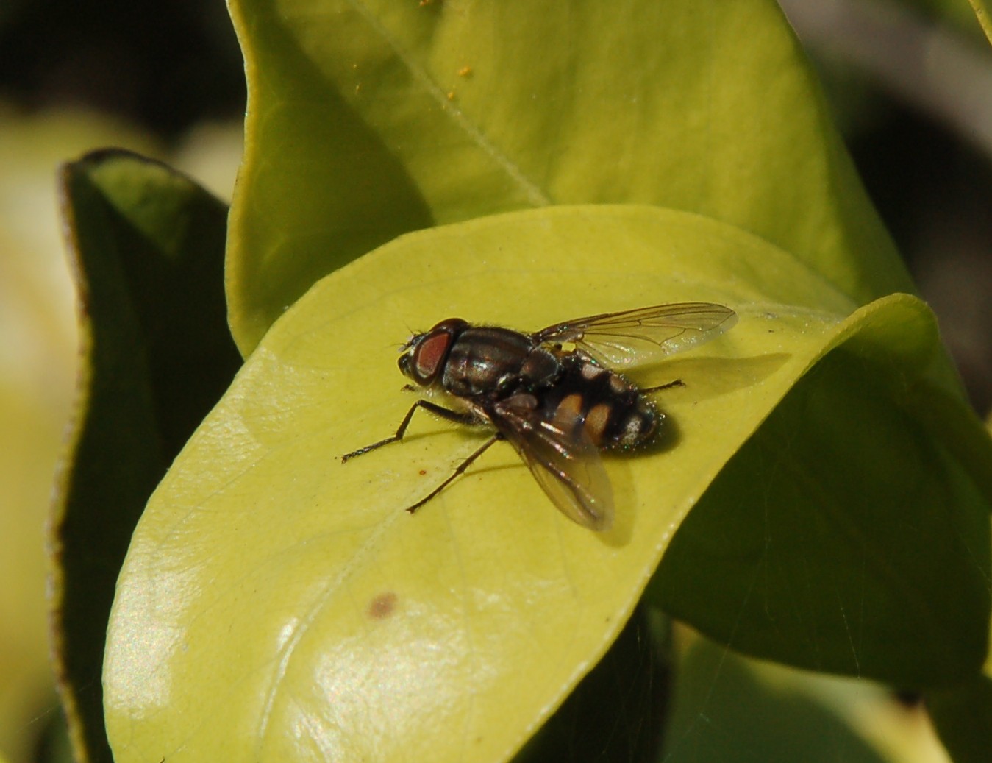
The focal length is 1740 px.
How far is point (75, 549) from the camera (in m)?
0.05
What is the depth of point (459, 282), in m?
0.05
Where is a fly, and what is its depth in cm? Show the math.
Location: (556, 391)
Edges: (341, 456), (734, 322)
Size in pixels = sqrt((734 - 341)^2 + (456 - 322)^2) = 415 px
Actual size: about 1.3 cm
Distance from the camera = focal length * actual size / size in pixels = 1740 * 1.3 / 415 = 5.5 cm
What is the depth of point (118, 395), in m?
0.06
